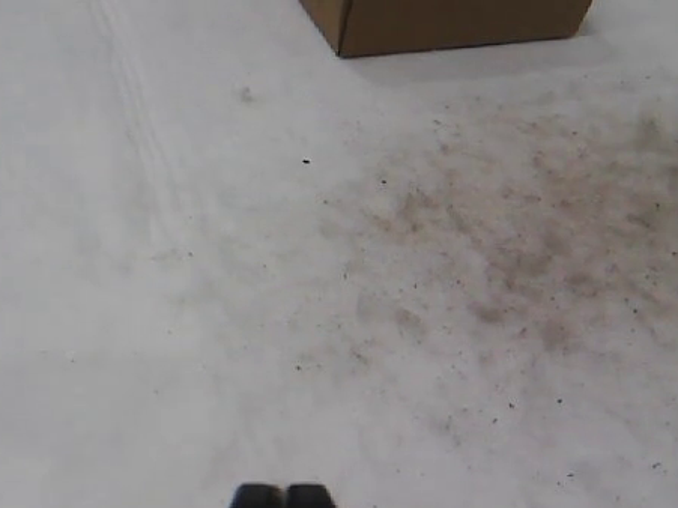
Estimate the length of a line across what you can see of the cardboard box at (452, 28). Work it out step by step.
True span: about 15.3 cm
Endpoints: (319, 28), (578, 28)
Span in the image = 578 - 319 = 259 px
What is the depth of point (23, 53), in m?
0.362
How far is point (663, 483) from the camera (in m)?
0.242
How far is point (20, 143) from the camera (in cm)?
31.7
